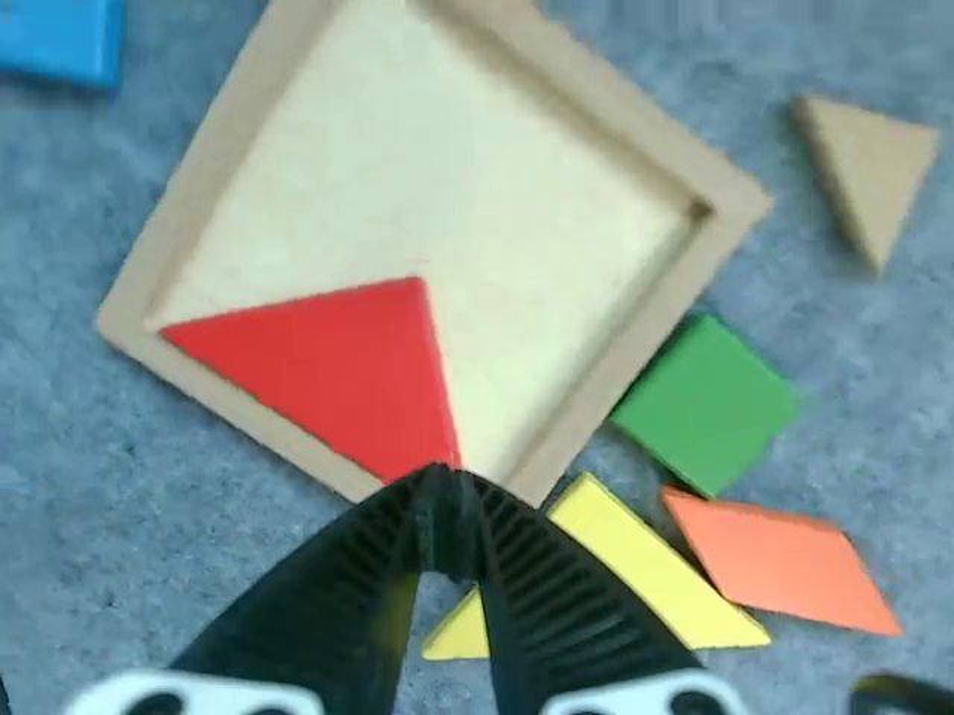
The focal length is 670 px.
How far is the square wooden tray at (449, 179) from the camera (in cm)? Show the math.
True span ≈ 11.8 cm
Edge pixels: (213, 103), (631, 380)
Apparent span = √((631 - 213)² + (380 - 103)²) = 501 px
Distance from the camera = focal length · true span / apparent span = 670 · 11.8 / 501 = 15.8 cm
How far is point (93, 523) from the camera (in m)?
0.188
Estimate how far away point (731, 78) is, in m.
0.159
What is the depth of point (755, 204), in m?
0.157
